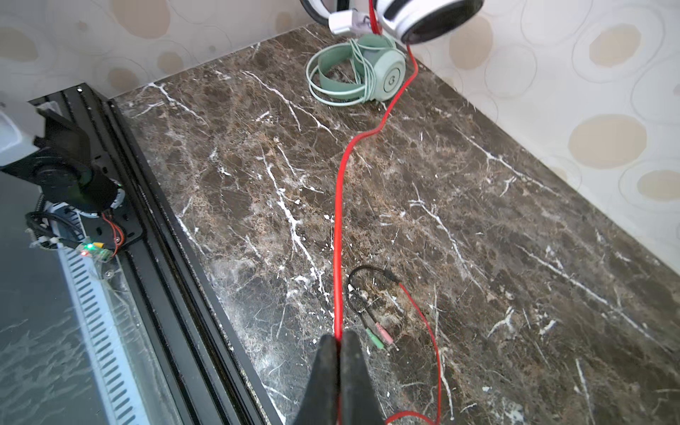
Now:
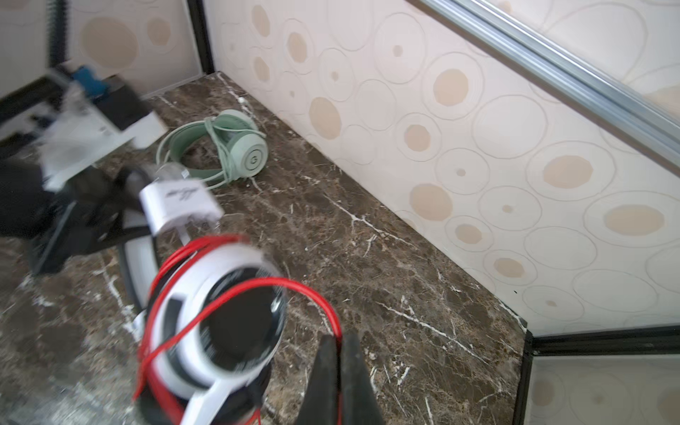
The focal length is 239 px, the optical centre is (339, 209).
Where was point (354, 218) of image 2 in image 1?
[489, 156]
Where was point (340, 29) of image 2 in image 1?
out of view
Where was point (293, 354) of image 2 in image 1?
[422, 267]
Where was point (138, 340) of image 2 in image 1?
[288, 217]
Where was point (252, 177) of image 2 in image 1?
[383, 102]
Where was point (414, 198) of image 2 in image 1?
[578, 137]
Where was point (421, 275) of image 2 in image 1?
[573, 231]
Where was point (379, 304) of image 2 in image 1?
[518, 247]
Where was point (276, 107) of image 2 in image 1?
hidden
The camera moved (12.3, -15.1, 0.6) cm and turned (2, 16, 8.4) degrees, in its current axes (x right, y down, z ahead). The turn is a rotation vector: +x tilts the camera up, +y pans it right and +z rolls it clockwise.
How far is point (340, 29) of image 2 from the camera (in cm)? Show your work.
Same point in image 1: out of view, so can't triangulate
Depth by eye ≈ 46.5 cm
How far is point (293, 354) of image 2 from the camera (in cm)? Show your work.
Same point in image 1: (422, 267)
Lens distortion: small, but non-square pixels can throw off triangulation
Depth by eye ≈ 43.9 cm
